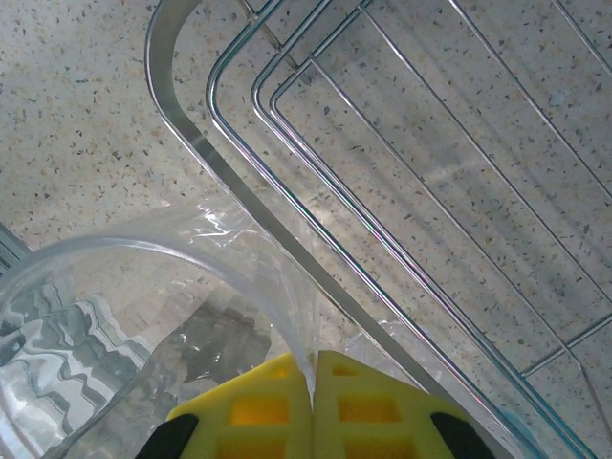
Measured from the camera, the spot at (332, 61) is 7.6 in away.
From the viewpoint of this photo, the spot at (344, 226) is 8.4 in away.
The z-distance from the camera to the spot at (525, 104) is 7.5 in.
